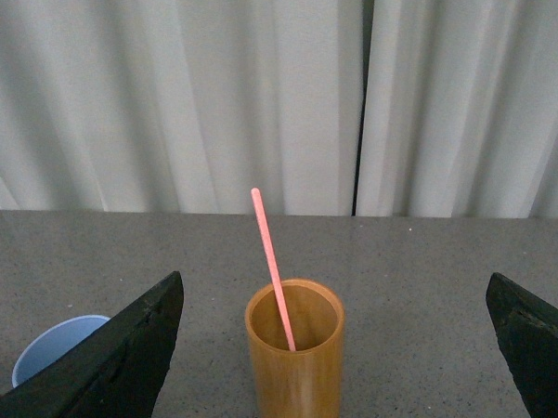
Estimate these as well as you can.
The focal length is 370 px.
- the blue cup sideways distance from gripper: Left: 22 centimetres.
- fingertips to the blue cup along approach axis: 13 centimetres.
